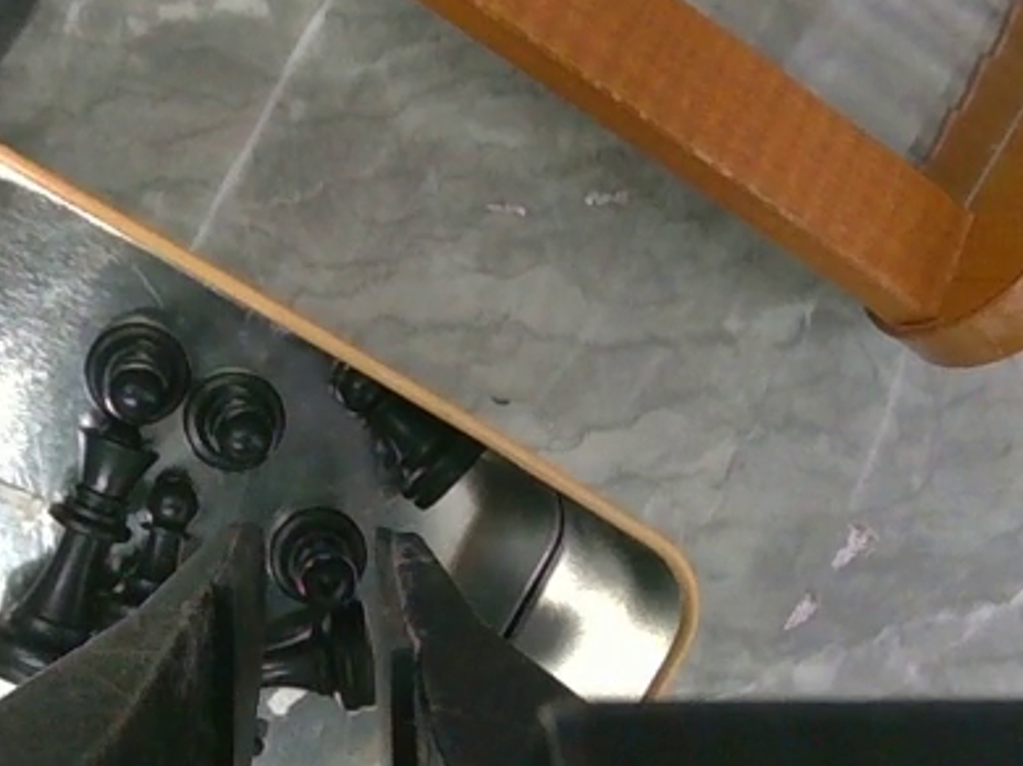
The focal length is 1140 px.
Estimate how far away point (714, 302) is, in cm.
19.5
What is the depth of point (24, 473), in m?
0.175
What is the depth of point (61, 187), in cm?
12.5
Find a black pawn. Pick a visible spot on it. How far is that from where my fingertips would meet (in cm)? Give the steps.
Where the fingertips would meet: pixel (317, 560), depth ≈ 14.9 cm
Black pawn: pixel (237, 410), depth ≈ 16.5 cm
Ahead = object depth - fingertip depth = 16.5 - 14.9 = 1.6 cm
Right of the fingertips ≈ -1.2 cm
Down from the fingertips ≈ -2.0 cm
Straight-line distance = √(ahead² + right² + down²) = √(1.6² + (-1.2)² + (-2.0)²) = 2.8 cm
